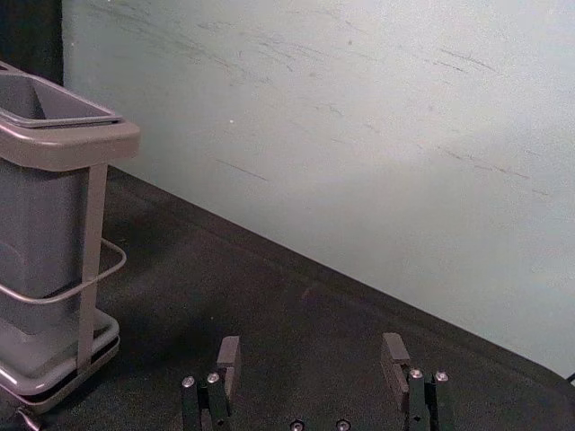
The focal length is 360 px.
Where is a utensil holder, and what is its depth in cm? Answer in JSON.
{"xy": [90, 146], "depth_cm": 14.5}
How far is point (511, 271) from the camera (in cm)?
66.6
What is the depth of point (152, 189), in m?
0.44
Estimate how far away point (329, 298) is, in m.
0.37
